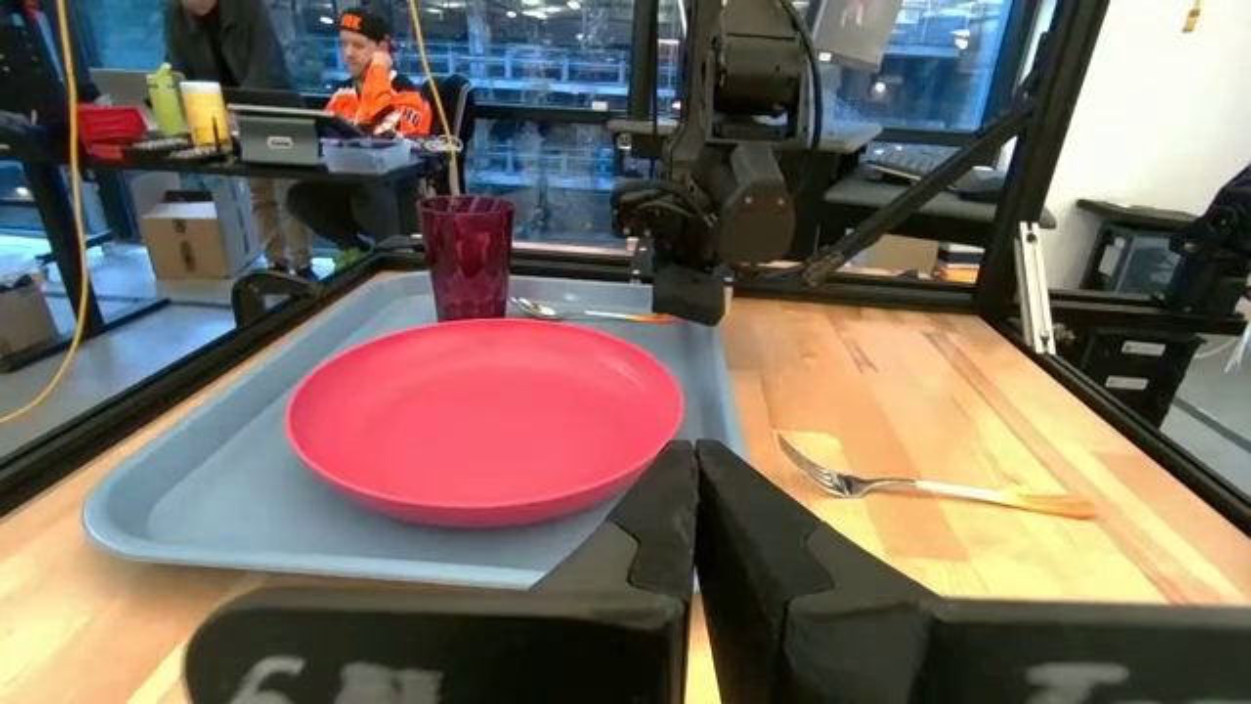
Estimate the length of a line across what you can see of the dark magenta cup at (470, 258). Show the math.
Physical size ≈ 7.7 cm
Opposite edges: (427, 258), (509, 258)
Size in pixels = 509 - 427 = 82 px
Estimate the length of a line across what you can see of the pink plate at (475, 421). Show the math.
Physical size ≈ 24.4 cm
Opposite edges: (288, 422), (679, 422)
Size in pixels = 679 - 288 = 391 px
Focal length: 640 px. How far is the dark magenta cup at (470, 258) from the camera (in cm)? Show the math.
Distance from the camera = focal length × physical size / size in pixels = 640 × 7.7 / 82 = 60.1 cm
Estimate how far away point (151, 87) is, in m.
2.041
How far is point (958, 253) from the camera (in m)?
1.005
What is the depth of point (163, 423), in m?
0.429
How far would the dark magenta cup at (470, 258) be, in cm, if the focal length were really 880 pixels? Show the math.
Distance from the camera = focal length × physical size / size in pixels = 880 × 7.7 / 82 = 82.6 cm
